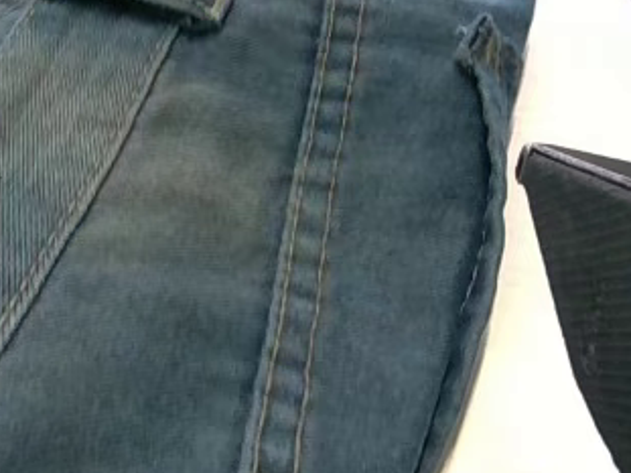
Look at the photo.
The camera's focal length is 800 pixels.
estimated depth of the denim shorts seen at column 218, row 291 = 0.178 m
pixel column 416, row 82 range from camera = 0.222 m
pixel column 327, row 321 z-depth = 0.180 m
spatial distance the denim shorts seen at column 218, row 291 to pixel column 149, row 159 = 0.039 m
